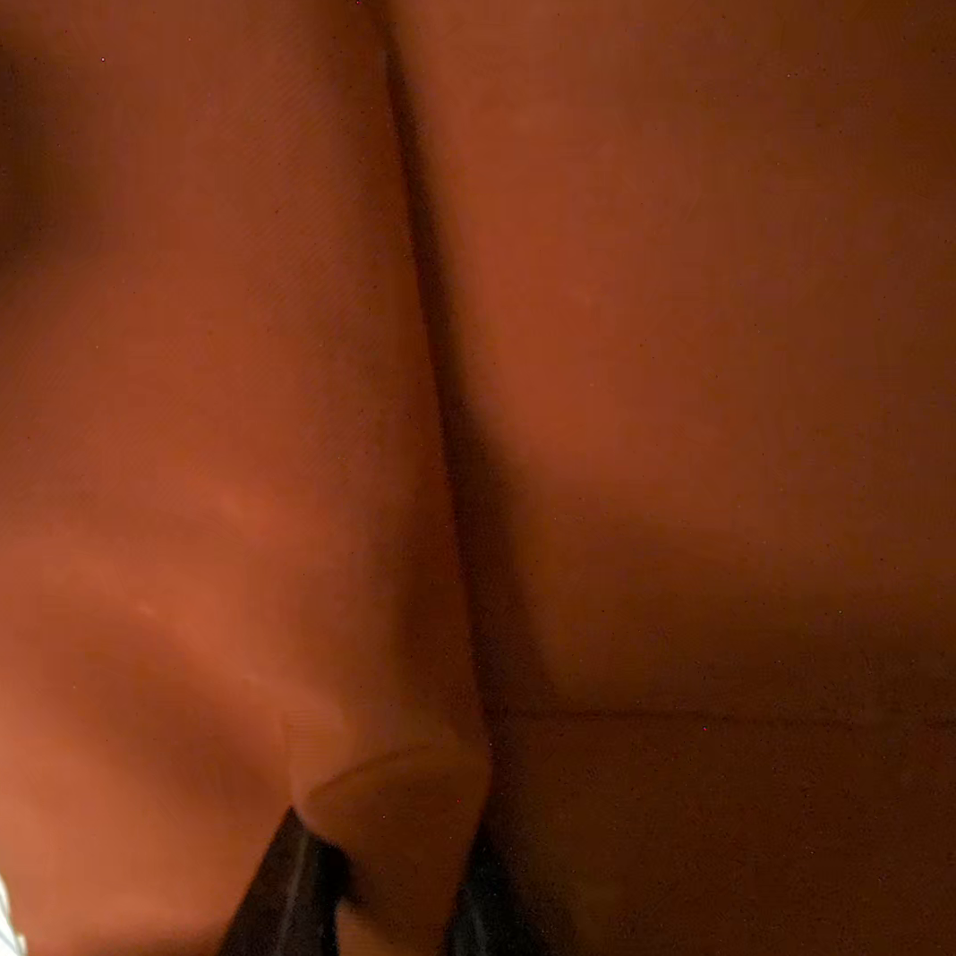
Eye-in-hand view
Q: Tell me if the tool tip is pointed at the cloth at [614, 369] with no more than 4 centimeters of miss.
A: no
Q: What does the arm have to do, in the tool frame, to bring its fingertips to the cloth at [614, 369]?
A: right 2.7 centimeters, up 6.7 centimeters, forward 1.2 centimeters
